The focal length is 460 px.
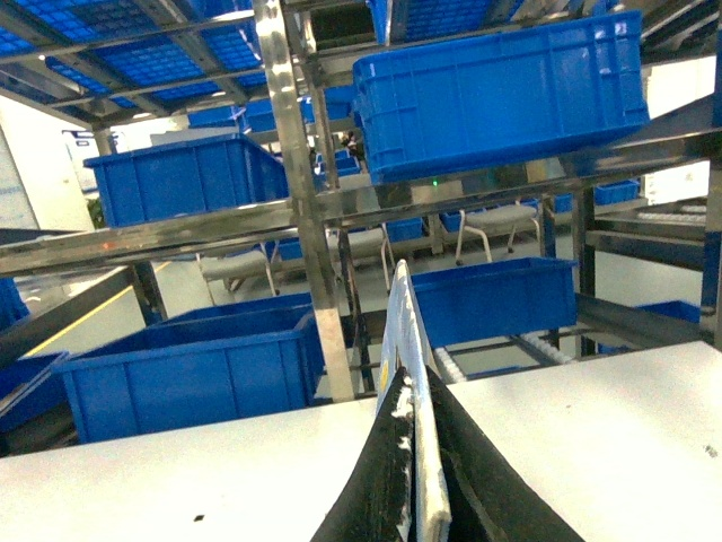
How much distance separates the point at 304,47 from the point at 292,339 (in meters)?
0.696

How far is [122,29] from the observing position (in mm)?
882

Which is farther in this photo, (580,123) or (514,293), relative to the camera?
(514,293)

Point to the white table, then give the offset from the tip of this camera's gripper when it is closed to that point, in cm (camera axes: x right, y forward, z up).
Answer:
[170, 475], offset (-29.9, 56.2, -26.4)

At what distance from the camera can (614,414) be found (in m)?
0.627

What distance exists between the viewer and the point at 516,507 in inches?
2.46

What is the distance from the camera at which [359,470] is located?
0.068 meters

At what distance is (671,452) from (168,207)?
0.974 m

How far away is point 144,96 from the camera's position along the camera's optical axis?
3.785ft

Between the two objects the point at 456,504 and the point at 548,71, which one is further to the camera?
the point at 548,71

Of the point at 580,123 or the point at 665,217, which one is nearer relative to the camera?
the point at 580,123

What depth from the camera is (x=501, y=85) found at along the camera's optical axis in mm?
654

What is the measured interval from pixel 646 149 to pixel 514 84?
0.711ft

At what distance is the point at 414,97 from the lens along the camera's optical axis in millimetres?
652

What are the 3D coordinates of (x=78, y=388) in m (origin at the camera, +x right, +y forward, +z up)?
(-0.540, 0.839, -0.202)

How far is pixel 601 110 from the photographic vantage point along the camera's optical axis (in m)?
0.659

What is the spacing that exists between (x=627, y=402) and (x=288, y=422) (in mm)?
515

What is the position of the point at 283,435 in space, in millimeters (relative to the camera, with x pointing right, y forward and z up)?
(-134, 711, -243)
